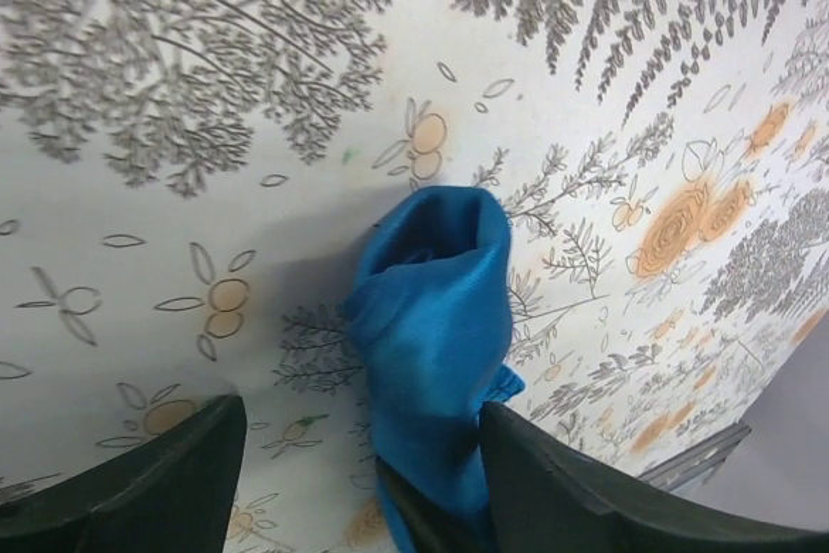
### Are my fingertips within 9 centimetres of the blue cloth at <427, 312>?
Yes

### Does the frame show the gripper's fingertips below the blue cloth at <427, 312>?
Yes

